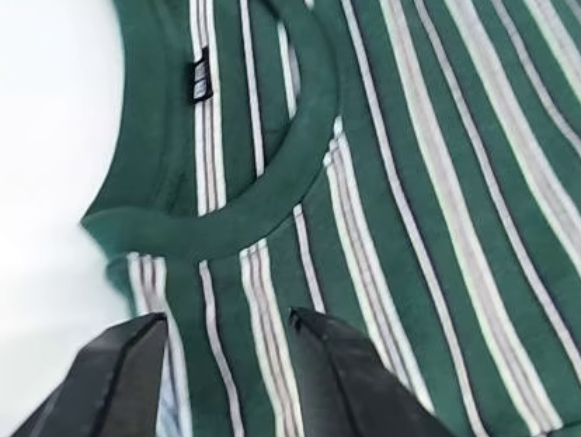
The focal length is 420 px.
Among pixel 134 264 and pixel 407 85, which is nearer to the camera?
pixel 134 264

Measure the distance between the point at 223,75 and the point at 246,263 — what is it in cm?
8.6

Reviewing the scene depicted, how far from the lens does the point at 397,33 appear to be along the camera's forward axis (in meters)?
0.210

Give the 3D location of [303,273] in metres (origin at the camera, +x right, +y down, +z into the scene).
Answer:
(0.005, 0.020, 0.153)

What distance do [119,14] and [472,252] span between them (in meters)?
0.176

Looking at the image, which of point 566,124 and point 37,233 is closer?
point 37,233

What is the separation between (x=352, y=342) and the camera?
7.8cm

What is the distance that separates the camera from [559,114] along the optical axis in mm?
199

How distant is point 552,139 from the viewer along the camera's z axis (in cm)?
19.2

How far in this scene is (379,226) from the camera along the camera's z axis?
0.166 meters

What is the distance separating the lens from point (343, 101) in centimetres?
19.0

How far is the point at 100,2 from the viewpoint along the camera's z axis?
0.200m

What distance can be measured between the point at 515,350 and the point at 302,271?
0.252ft

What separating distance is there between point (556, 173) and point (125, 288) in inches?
6.76

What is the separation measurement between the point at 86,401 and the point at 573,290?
166mm

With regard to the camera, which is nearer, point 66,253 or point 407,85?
point 66,253

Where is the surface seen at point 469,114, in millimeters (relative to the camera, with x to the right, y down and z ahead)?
(74, -43, 196)

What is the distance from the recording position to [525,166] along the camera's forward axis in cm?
18.5

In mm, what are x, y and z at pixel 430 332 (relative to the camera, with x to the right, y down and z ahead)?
(48, 40, 151)

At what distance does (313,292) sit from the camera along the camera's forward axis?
0.494ft
